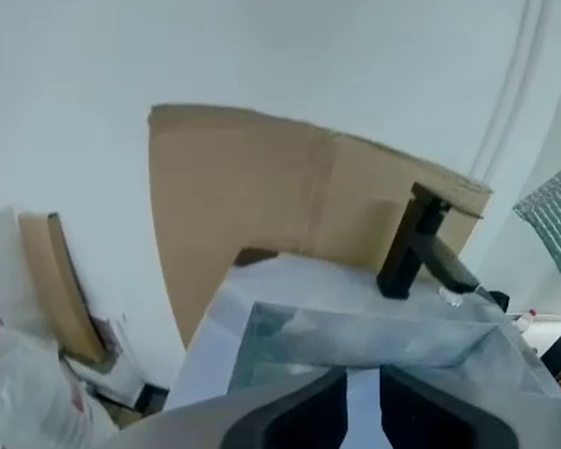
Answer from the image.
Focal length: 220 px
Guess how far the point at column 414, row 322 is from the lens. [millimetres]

About 251 mm

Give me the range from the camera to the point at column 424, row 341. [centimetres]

About 26.4 cm

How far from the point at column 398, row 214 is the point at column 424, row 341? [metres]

About 0.221 m

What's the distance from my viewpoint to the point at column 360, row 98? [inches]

About 12.3 in

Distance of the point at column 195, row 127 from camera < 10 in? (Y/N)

N

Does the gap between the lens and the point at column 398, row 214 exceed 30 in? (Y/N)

N

